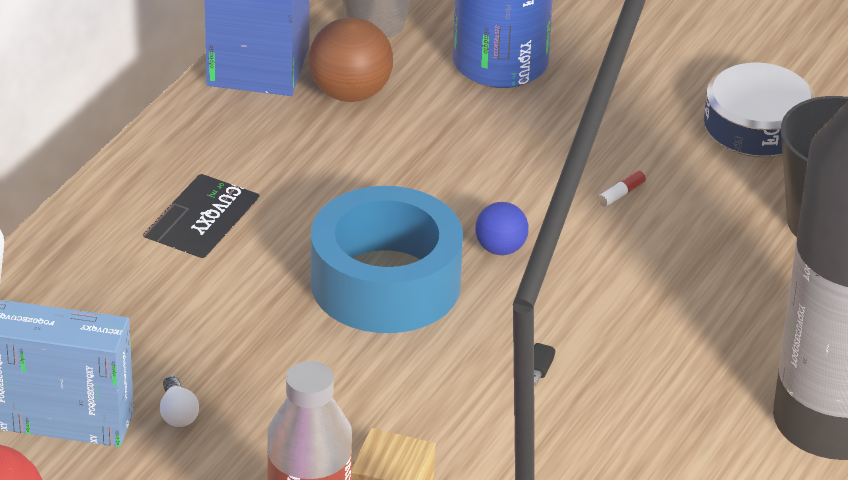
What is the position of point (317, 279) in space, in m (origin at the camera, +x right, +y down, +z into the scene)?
(-0.077, 0.029, 2.152)

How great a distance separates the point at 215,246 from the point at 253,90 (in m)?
0.19

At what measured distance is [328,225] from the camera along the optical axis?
2160 millimetres

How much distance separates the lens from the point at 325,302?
2.15 metres

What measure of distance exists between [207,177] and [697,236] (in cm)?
37.7

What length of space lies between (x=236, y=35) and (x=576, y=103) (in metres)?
0.28

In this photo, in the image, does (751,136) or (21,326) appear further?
(751,136)

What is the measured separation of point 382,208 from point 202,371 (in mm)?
191

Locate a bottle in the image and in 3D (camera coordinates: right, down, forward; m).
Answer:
(309, 429), at (-0.072, 0.120, 1.877)

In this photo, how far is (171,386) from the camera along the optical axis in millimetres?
2067

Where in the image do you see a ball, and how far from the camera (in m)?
(351, 59), 2.309 m

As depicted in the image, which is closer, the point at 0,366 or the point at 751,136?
the point at 0,366

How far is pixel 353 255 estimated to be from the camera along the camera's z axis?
2.21 m

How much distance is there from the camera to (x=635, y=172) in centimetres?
227.9

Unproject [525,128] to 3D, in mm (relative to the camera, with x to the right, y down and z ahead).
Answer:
(80, -88, 2335)

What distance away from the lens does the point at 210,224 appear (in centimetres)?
223.2

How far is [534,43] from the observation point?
7.709 feet

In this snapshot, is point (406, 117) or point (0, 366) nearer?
point (0, 366)

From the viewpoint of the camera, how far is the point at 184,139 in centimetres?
231.2
